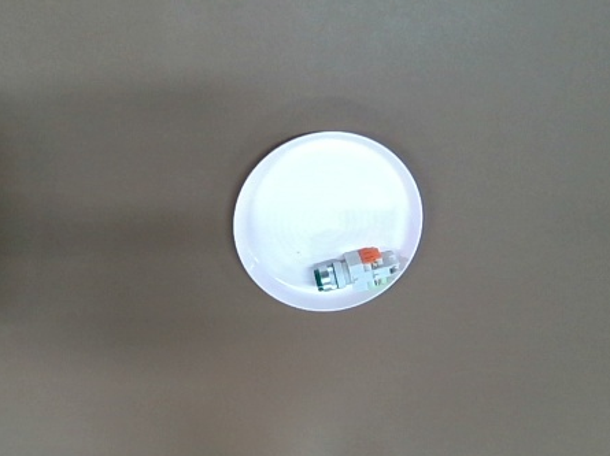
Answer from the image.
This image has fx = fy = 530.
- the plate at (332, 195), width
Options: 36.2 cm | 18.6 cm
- 18.6 cm
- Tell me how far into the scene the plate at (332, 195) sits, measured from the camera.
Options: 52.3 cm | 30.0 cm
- 52.3 cm
